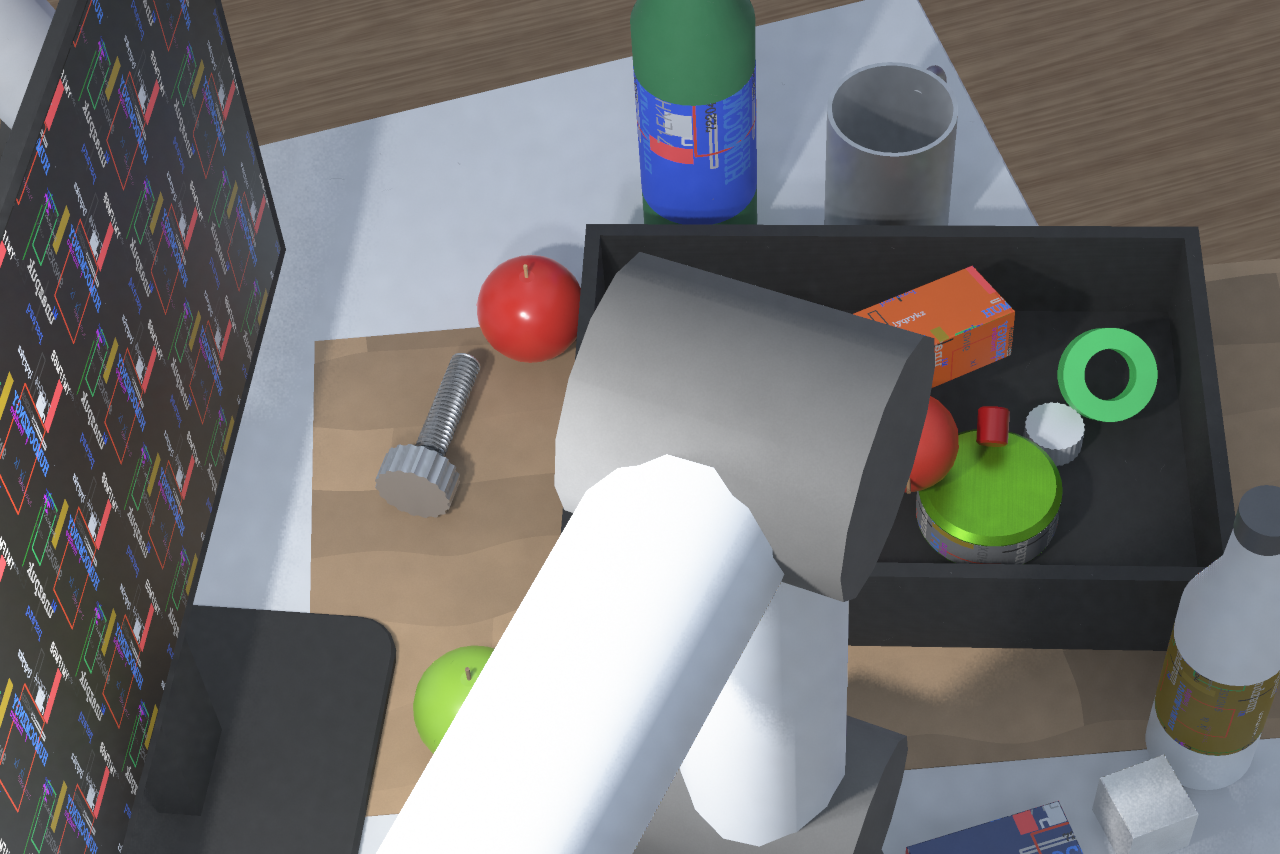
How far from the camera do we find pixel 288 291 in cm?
152.1

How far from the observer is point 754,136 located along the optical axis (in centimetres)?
145.8

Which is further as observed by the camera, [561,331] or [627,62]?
[627,62]

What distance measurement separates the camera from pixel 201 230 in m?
1.183

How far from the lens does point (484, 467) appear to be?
1426mm

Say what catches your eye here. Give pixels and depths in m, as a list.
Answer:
- cap (1056,431): 1.397 m

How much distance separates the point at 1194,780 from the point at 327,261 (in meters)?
0.657

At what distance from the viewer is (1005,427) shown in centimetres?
135.7

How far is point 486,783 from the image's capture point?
0.779 metres

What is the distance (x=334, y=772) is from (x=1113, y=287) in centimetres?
57.4

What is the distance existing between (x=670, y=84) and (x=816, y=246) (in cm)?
14.1

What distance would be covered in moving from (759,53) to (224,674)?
0.603 m

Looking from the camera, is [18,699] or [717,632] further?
[18,699]

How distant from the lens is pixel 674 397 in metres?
0.811

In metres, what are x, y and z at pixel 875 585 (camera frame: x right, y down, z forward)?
(0.132, 0.089, 1.284)

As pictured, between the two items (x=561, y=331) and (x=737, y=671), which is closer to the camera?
(x=737, y=671)

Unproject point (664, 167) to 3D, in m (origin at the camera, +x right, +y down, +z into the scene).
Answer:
(0.015, -0.164, 1.450)

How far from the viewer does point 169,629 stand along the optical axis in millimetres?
1169
